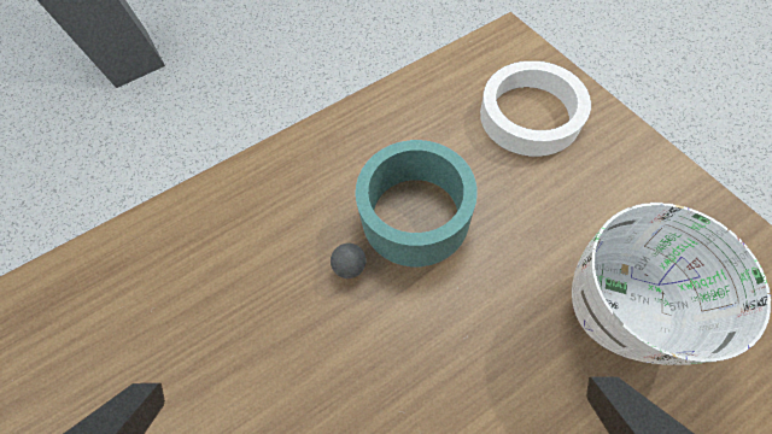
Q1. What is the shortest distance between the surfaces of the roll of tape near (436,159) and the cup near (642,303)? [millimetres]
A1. about 82 mm

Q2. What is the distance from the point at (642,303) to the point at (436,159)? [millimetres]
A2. about 196 mm

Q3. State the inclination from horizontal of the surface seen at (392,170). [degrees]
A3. about 90°

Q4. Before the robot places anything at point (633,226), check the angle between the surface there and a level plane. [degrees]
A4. about 84°

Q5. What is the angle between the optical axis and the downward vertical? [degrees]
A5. about 27°

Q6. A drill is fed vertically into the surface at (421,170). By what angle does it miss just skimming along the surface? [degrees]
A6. about 0°

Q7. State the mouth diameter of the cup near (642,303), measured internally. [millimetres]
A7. about 97 mm

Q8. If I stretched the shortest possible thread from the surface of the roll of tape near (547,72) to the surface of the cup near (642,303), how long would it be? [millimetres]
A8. about 103 mm

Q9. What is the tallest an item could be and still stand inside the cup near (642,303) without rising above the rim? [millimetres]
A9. about 75 mm

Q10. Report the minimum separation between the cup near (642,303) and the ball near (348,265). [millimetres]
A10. about 157 mm

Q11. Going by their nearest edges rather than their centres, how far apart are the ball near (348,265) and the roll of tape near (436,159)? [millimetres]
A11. about 11 mm

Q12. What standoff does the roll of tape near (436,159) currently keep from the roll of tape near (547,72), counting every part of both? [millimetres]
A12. about 63 mm

